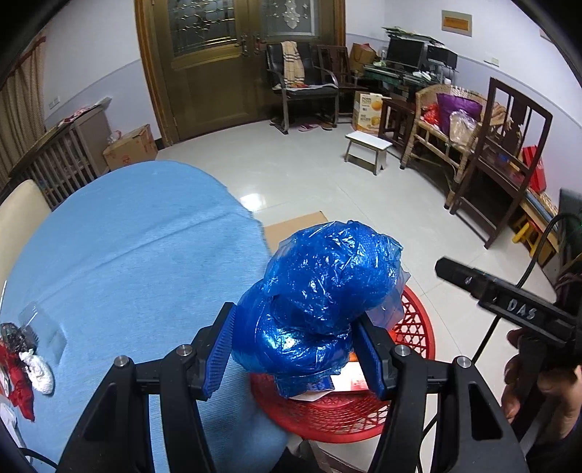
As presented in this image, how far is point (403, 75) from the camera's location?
138.2 centimetres

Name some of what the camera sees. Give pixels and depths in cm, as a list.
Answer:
- crumpled blue plastic bag [324,301]: 8.8 cm
- blue-clothed table [138,254]: 27.9 cm

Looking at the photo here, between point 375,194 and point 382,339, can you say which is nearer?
point 382,339

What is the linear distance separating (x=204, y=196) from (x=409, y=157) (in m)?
1.689

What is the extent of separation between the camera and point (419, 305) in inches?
10.05

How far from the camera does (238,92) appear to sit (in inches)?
79.75

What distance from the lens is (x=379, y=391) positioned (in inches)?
2.37

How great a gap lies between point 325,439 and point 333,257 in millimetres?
207

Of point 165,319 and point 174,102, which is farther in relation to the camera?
point 174,102

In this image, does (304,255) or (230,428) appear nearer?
(304,255)

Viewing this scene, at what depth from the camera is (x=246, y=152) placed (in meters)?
1.801

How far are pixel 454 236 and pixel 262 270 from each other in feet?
4.376

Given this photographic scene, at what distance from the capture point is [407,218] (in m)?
1.202

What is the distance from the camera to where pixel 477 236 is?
1083 mm

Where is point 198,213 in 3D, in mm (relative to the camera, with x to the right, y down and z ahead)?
(-142, -57, 329)

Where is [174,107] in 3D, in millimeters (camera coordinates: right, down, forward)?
(-1264, -1573, 1868)

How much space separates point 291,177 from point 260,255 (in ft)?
4.368

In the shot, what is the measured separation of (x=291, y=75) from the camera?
1.858 m
